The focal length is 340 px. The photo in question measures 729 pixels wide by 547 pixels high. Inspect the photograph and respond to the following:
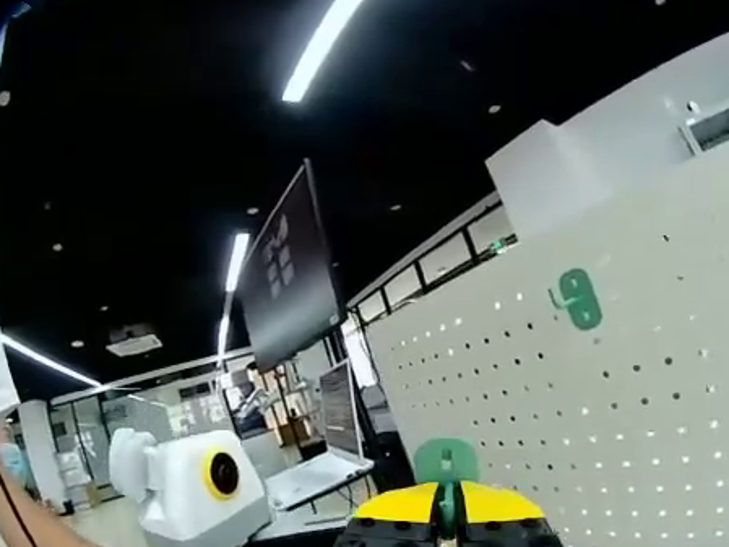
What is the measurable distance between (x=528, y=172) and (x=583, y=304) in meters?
2.86

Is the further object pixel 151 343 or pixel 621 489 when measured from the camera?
pixel 151 343

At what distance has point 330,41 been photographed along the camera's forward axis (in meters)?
1.43

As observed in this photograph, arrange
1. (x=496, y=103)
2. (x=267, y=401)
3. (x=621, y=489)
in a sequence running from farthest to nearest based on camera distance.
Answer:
(x=267, y=401) > (x=496, y=103) > (x=621, y=489)

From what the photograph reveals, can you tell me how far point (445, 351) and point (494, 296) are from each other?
0.299ft

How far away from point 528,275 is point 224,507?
260 millimetres

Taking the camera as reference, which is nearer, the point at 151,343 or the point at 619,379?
the point at 619,379

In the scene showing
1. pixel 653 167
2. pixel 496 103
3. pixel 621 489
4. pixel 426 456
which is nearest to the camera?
pixel 426 456

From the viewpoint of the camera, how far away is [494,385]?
287 millimetres

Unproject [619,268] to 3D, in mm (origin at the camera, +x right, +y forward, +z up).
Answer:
(164, 181, 9)

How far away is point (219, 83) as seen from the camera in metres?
1.75

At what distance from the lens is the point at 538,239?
236mm

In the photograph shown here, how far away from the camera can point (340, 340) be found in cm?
90.4

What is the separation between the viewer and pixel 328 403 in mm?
945

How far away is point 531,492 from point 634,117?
283.9 centimetres

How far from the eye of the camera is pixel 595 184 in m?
2.21

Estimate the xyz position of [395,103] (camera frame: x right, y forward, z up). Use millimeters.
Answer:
(166, 2354, 1281)

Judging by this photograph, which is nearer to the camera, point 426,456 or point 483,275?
point 426,456

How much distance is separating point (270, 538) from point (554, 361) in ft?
0.78

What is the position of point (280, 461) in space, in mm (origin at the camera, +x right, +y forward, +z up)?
(-1193, 3838, -2309)

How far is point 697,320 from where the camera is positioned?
133 mm

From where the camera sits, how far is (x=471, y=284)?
301 millimetres

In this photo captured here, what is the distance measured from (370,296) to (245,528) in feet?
17.20
